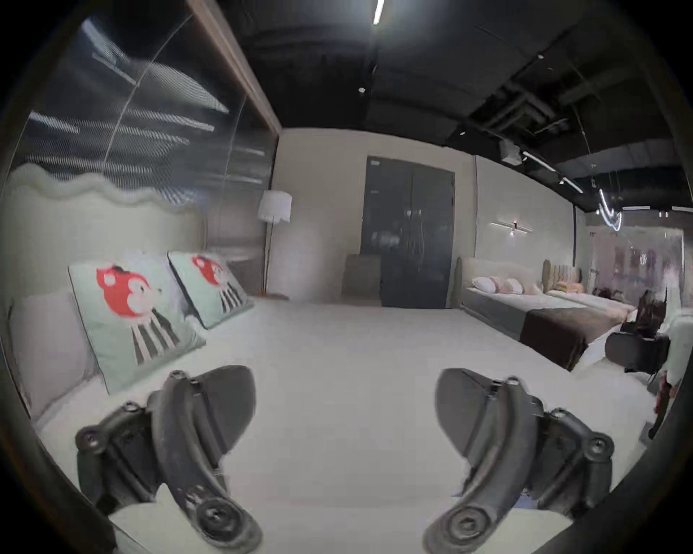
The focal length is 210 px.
> Looking at this photo, is the spot at pixel x=487, y=212 or the spot at pixel x=271, y=204 farther from where the picture was taken?
Given the spot at pixel x=487, y=212 and the spot at pixel x=271, y=204, the farther one from the lens is the spot at pixel x=487, y=212.
> Determine whether the spot at pixel x=515, y=295 is positioned at a distance of less than 20 feet from the camera.
Yes
> Distance between the spot at pixel x=443, y=336 and the spot at pixel x=369, y=190 please
As the crow flies, the spot at pixel x=443, y=336 to the spot at pixel x=369, y=190 is 8.0 feet.
> Please report the distance between the lens and the spot at pixel x=417, y=357.
From the lens, the spot at pixel x=417, y=357 is about 2.3 feet away.
> Which lies at a shorter distance from the camera: the spot at pixel x=317, y=363 or the spot at pixel x=369, y=190?
For the spot at pixel x=317, y=363 versus the spot at pixel x=369, y=190, closer to the camera is the spot at pixel x=317, y=363.
> how far apart the spot at pixel x=417, y=357 and the spot at pixel x=271, y=204
The distance from the spot at pixel x=417, y=357 to the spot at pixel x=271, y=204 is 6.5 feet.
